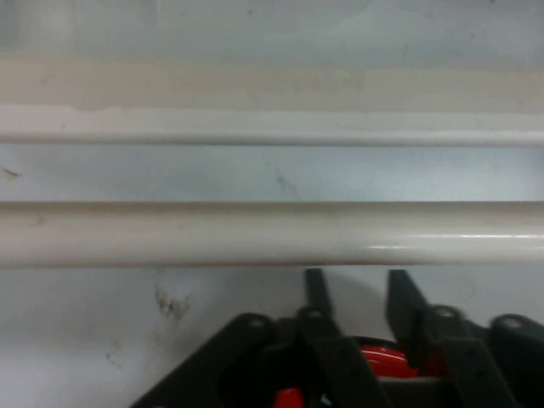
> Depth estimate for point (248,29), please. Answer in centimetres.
Looks like 32.7 cm.
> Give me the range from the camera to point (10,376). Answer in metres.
The depth is 0.269 m.
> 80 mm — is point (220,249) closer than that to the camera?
no
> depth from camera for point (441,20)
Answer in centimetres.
It's roughly 33.6 cm from the lens.
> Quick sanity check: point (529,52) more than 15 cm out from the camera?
yes
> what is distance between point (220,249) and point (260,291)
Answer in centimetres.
10.5 cm or so.
